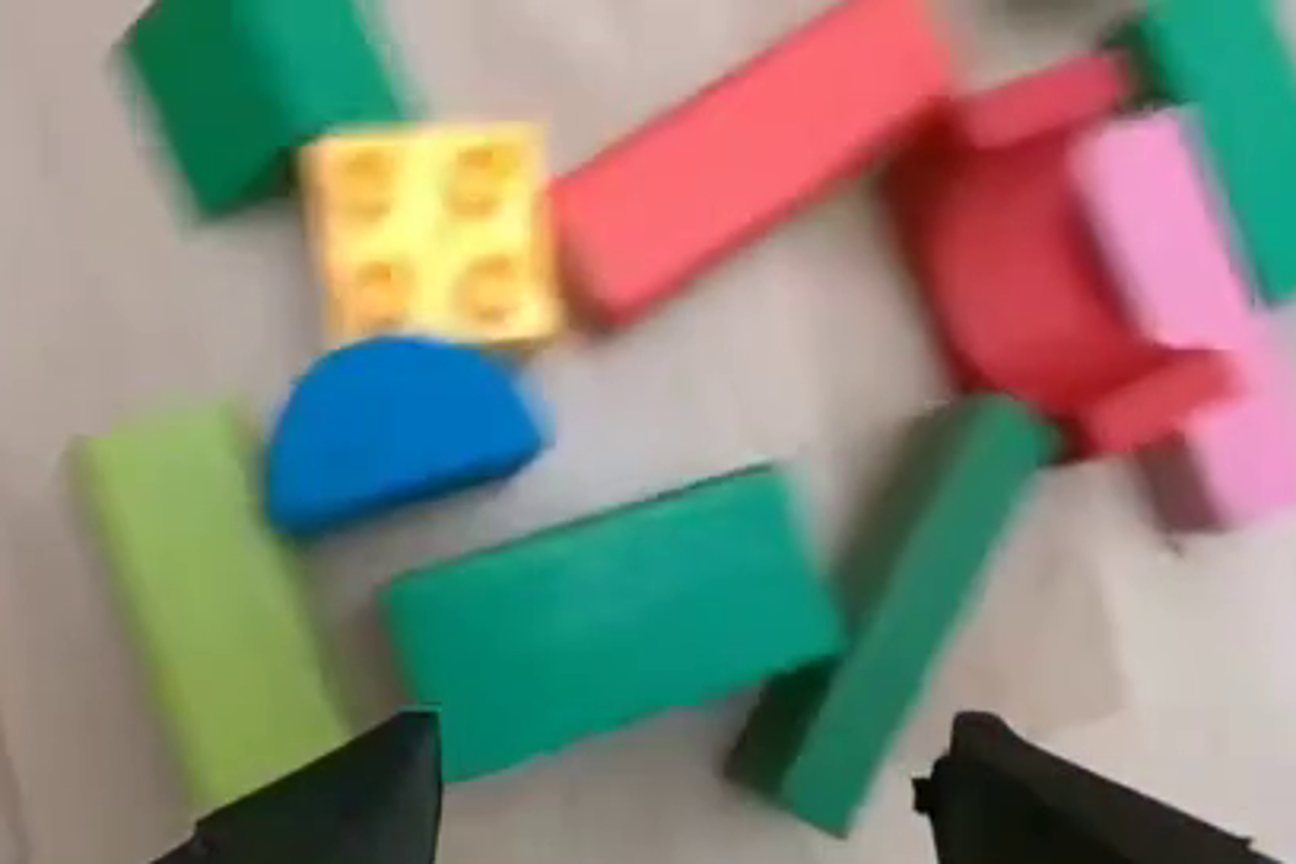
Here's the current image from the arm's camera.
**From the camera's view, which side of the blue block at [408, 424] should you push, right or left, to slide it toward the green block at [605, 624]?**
left

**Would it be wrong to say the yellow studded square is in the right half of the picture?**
yes

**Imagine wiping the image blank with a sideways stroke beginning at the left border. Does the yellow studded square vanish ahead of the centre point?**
yes

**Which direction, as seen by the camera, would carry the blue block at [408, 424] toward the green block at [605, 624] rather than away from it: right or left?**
right

